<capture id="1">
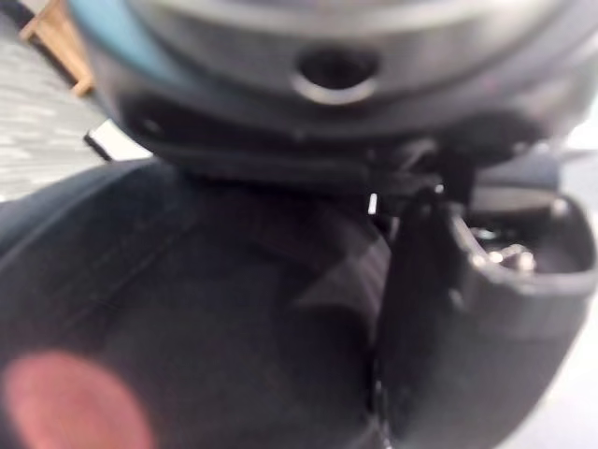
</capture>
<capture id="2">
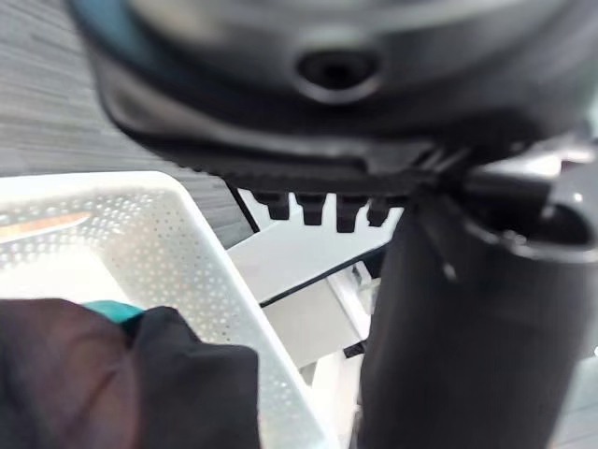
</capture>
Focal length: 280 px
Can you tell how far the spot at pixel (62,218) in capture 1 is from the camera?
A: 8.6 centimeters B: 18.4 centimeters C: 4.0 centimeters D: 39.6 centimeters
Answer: A
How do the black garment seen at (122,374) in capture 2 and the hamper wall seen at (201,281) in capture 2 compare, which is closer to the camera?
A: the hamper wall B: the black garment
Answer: B
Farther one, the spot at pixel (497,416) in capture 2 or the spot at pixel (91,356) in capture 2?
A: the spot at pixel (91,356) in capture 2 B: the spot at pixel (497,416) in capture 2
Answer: A
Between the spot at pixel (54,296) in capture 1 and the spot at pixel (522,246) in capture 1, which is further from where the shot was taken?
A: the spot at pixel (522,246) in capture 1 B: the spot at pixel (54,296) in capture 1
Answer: B
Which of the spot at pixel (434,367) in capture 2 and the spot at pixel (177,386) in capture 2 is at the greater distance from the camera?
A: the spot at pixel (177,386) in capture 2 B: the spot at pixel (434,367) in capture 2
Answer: A
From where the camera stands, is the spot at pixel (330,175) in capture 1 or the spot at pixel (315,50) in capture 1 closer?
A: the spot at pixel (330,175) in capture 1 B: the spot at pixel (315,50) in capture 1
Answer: B
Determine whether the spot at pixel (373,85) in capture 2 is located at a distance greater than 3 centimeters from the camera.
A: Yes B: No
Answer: A
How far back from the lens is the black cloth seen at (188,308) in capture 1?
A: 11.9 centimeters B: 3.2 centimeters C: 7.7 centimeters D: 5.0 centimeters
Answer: C
